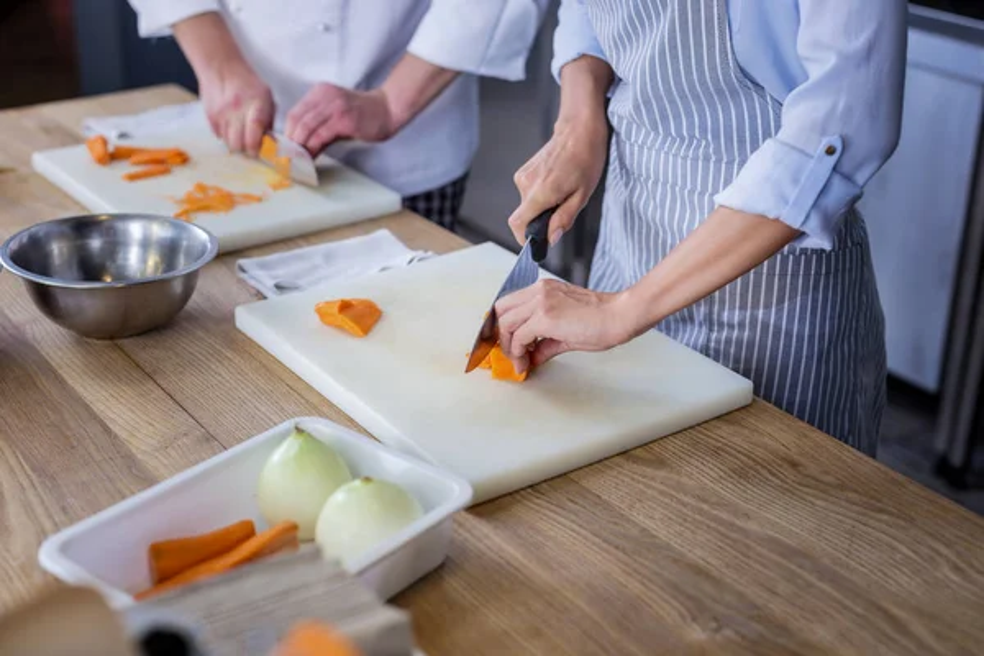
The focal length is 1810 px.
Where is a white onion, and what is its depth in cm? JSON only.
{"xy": [299, 481], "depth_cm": 169.9}
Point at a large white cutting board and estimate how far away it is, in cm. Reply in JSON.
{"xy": [473, 402], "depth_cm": 196.8}
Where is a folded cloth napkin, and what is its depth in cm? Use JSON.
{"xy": [327, 263], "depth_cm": 235.6}
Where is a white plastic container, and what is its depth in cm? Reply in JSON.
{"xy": [235, 499], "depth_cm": 173.5}
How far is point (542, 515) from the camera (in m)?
1.800
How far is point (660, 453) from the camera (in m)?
1.916
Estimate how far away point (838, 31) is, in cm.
181.8
